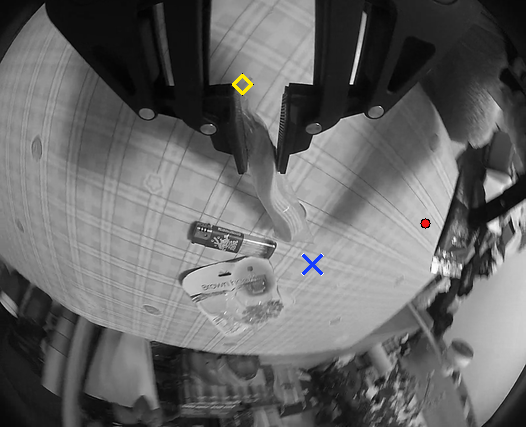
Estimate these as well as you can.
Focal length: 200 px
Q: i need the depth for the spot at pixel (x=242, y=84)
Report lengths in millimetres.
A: approximately 126 millimetres
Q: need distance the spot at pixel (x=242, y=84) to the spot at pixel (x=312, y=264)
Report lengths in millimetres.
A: approximately 213 millimetres
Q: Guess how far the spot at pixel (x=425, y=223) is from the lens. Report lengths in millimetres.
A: approximately 255 millimetres
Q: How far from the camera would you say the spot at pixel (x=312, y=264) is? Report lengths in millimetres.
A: approximately 245 millimetres
